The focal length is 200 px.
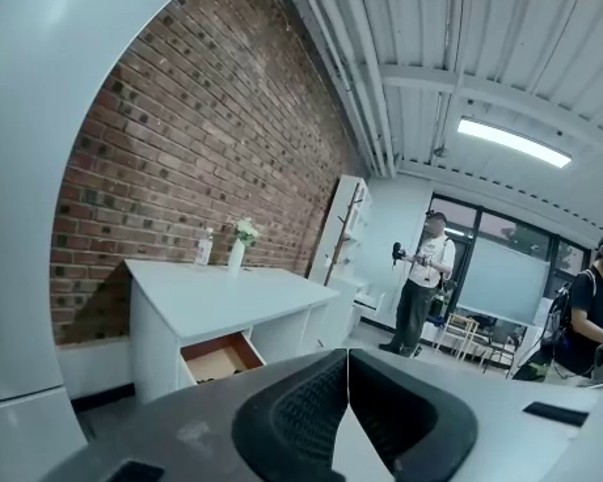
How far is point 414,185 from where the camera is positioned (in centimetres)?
296.5

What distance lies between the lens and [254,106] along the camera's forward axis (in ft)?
3.532

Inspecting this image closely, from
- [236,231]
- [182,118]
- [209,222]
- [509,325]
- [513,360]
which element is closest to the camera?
[182,118]

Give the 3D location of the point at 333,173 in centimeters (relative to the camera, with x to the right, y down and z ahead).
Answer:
(34.1, -76.3, 215.3)

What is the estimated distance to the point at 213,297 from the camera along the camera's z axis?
29.20 inches

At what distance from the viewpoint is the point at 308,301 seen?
3.423 feet

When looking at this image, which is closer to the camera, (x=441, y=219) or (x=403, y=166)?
(x=441, y=219)

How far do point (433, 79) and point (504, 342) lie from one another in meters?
3.487

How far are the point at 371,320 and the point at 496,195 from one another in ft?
9.615

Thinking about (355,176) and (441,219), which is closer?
(441,219)

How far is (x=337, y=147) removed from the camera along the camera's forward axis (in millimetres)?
2049

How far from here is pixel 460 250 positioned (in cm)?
269.8

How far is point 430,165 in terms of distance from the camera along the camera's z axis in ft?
9.169

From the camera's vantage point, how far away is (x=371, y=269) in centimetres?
301.9

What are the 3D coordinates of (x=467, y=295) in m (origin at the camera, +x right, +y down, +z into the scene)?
(2.747, 0.910, 2.514)

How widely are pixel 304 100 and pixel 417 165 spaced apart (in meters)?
2.477

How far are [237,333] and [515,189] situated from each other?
158.65 inches

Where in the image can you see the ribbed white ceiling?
(469, 12)
